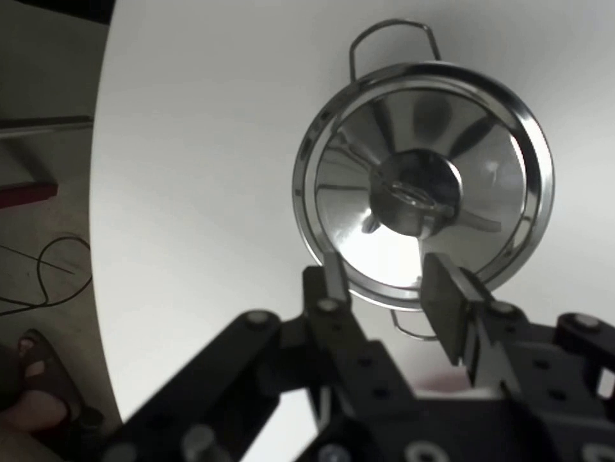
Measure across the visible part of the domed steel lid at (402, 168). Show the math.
Actual span ≈ 9.4 cm
Edges: (323, 107), (523, 262)
Apparent span = √((523 - 323)² + (262 - 107)²) = 253 px
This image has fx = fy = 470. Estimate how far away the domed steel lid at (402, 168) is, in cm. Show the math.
Distance = focal length · actual span / apparent span = 470 · 9.4 / 253 = 17.5 cm
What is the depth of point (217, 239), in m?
0.288
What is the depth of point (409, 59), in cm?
24.0
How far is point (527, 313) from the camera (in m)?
0.260
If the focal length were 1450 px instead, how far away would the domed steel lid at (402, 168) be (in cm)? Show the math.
Distance = focal length · actual span / apparent span = 1450 · 9.4 / 253 = 53.9 cm
